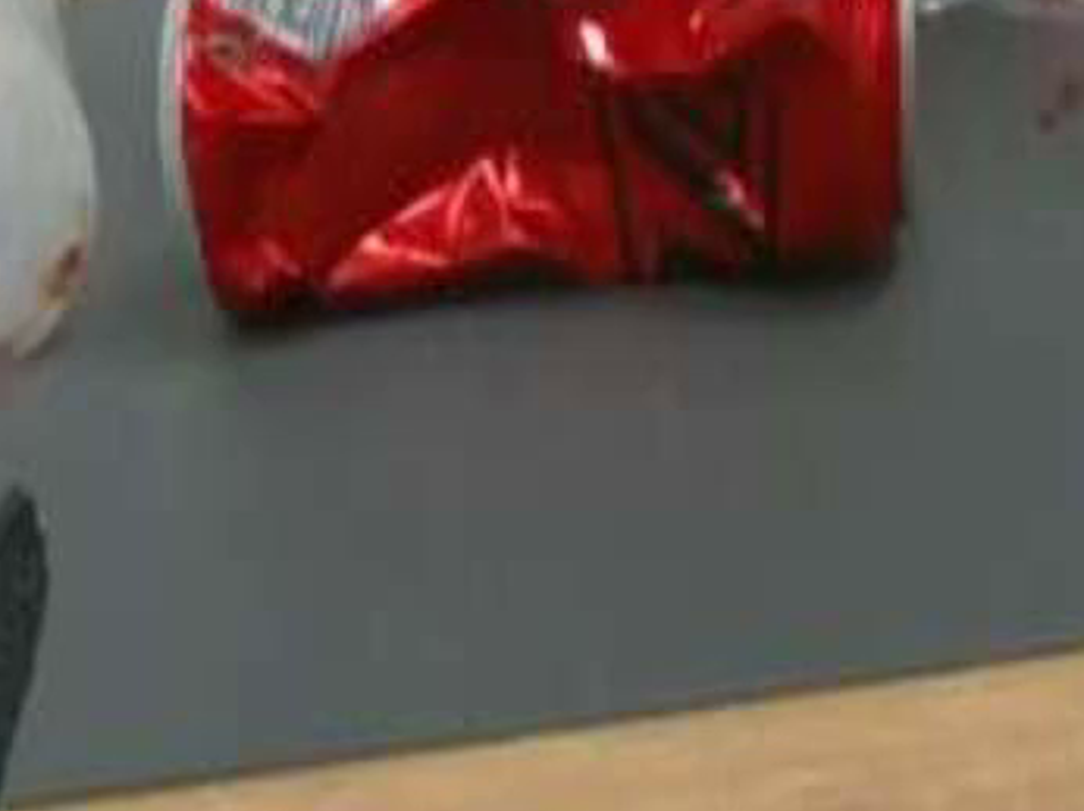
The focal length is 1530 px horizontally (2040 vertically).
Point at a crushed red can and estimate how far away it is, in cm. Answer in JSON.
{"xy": [659, 95], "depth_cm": 27.2}
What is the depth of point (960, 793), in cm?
17.5
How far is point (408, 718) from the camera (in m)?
0.197
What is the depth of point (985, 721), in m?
0.185
